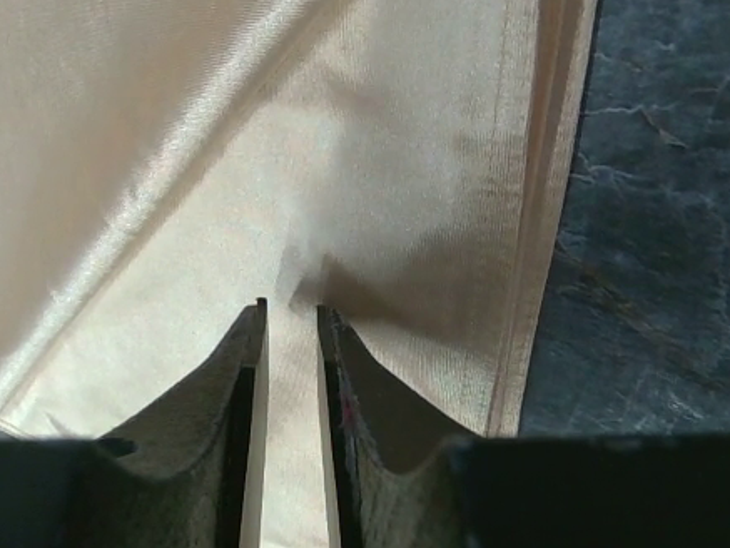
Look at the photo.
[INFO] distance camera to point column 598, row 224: 12.0 cm
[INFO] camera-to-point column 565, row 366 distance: 13.5 cm
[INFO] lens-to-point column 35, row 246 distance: 21.1 cm
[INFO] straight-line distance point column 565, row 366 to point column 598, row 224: 3.1 cm
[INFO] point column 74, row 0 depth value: 15.5 cm
